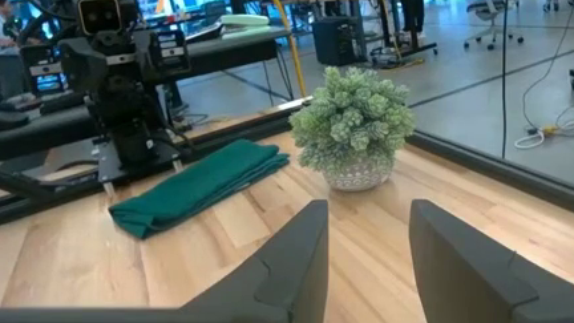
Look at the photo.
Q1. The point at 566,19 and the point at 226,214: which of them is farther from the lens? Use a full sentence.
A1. Comparing the point at 566,19 with the point at 226,214, the object at greater depth is the point at 566,19.

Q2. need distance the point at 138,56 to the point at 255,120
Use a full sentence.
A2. The Euclidean distance from the point at 138,56 to the point at 255,120 measures 34 cm.

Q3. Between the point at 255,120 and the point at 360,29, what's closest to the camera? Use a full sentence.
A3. The nearer to the camera, of the point at 255,120 and the point at 360,29, is the point at 255,120.

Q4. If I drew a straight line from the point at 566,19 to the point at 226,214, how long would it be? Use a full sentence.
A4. A string stretched from the point at 566,19 to the point at 226,214 would measure 540 cm.

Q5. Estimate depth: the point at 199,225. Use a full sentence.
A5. The range from the camera to the point at 199,225 is 55 cm.

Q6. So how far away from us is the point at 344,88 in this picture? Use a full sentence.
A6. Relative to the camera, the point at 344,88 sits at a depth of 49 cm.

